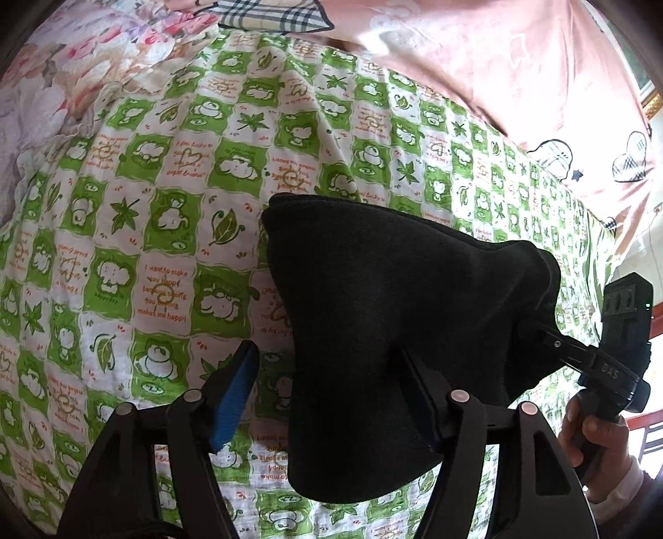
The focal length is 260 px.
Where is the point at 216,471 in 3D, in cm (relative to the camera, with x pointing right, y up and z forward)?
(-6.8, -11.9, 11.4)

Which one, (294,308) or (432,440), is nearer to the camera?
(432,440)

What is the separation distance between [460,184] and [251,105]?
229 mm

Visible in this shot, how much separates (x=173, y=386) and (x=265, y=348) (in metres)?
0.064

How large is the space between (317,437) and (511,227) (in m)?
0.348

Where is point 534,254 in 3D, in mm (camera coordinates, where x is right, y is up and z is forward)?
(164, 19, 151)

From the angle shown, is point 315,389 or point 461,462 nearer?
point 461,462

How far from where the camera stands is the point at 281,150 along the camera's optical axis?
7.00 inches

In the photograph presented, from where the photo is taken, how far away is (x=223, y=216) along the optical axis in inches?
6.15

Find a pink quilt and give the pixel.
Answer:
(497,54)

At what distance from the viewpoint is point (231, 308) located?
149 millimetres

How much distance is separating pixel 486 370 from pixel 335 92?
0.891 ft

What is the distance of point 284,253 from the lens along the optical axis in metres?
0.113

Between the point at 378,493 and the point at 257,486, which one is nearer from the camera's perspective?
the point at 378,493

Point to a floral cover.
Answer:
[54,83]

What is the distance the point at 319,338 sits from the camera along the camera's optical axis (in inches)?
4.12

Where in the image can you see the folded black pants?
[385, 299]

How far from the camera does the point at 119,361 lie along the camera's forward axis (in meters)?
0.113

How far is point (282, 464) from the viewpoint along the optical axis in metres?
0.129

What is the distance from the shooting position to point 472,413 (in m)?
0.061
